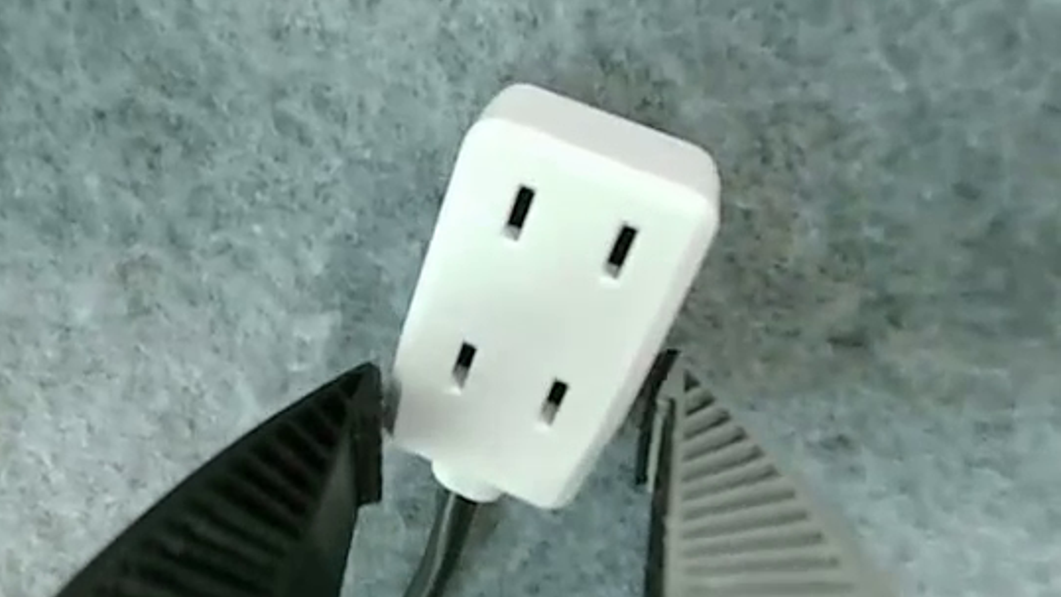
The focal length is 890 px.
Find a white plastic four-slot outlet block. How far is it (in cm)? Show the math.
Pixel: (554, 304)
Edges: (423, 262), (657, 350)
Size in pixels = √((657 − 423)² + (350 − 262)²) = 250 px
Actual size ≈ 3.0 cm
Distance from the camera = focal length × actual size ÷ size in pixels = 890 × 3.0 ÷ 250 = 10.7 cm
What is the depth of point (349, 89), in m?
0.121
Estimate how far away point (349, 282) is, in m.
0.131
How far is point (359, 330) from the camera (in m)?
0.134
